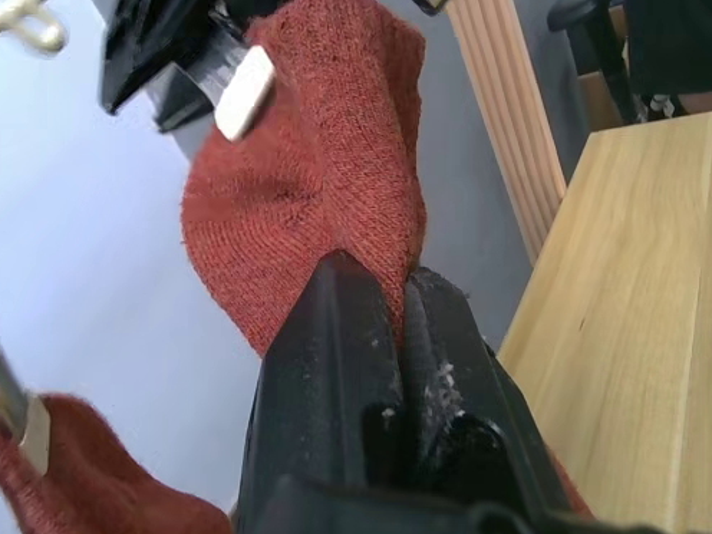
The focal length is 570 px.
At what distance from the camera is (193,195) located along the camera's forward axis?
0.118 metres

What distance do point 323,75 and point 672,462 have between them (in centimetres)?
24.0

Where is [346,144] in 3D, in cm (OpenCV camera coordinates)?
(-0.2, -2.1, 9.5)

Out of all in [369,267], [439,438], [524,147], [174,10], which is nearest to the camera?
[439,438]

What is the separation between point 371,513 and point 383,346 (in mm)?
22

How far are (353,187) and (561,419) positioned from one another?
247mm

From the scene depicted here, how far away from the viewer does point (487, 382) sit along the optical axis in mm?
68

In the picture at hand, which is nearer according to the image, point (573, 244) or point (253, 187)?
point (253, 187)

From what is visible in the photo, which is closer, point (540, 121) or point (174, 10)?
point (174, 10)

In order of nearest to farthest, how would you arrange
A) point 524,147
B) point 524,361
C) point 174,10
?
point 174,10
point 524,361
point 524,147

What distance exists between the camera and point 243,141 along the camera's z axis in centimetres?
12.0

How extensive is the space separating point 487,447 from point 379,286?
0.028 metres

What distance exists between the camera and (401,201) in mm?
91

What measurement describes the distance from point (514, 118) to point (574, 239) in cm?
11.7

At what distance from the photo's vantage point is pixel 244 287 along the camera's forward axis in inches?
4.17

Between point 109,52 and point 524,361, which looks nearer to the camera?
point 109,52

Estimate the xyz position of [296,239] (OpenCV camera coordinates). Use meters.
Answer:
(-0.011, -0.005, 0.101)

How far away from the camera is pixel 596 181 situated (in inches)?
17.61

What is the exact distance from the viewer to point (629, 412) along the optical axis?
279 mm

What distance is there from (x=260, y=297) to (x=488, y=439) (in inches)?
2.12

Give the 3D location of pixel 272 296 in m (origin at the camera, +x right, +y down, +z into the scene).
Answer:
(-0.015, 0.005, 0.102)

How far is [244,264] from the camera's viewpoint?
106mm

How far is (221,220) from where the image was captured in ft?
0.363
